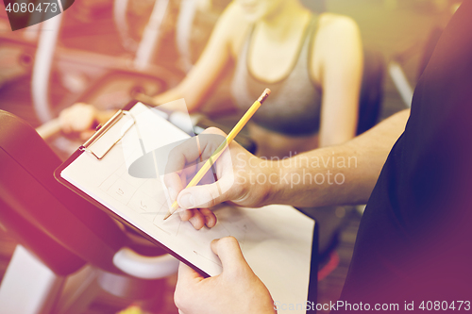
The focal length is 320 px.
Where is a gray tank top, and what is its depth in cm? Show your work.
Pixel: (285, 92)
Endpoints: (252, 27), (302, 135)
Apparent size = sqrt((302 - 252)^2 + (135 - 27)^2) = 119 px
Physical size ≈ 24.1 cm
Depth = focal length * physical size / apparent size = 320 * 24.1 / 119 = 64.8 cm
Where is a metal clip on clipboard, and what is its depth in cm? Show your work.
Pixel: (103, 131)
Endpoints: (87, 152), (129, 112)
Apparent size = sqrt((129 - 87)^2 + (152 - 112)^2) = 58 px
Physical size ≈ 6.3 cm
Depth = focal length * physical size / apparent size = 320 * 6.3 / 58 = 34.8 cm
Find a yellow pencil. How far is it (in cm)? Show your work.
Pixel: (223, 146)
Endpoints: (164, 220), (269, 90)
Apparent size = sqrt((269 - 164)^2 + (220 - 90)^2) = 167 px
Physical size ≈ 19.8 cm
Depth = focal length * physical size / apparent size = 320 * 19.8 / 167 = 37.9 cm
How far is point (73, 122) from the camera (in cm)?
61.5
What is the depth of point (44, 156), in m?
0.310
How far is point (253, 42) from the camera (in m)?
0.672
